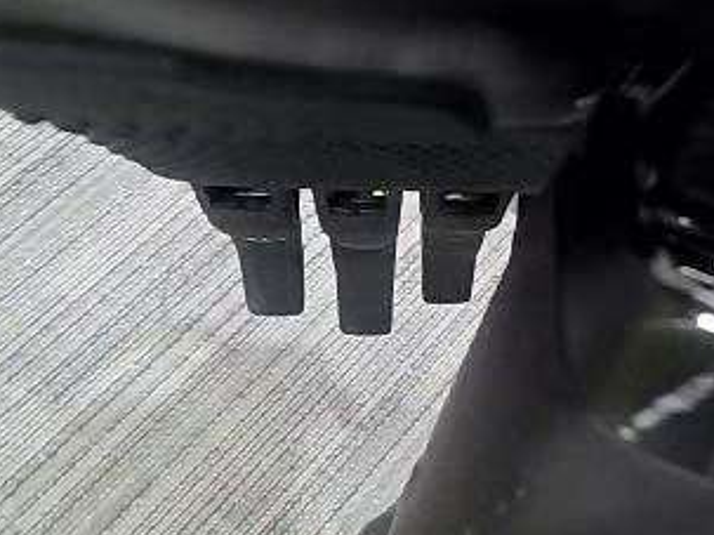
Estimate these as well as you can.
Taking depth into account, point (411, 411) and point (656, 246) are 466 mm apart.
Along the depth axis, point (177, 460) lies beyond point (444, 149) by 435 mm.
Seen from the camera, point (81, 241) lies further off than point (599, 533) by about 475 mm.
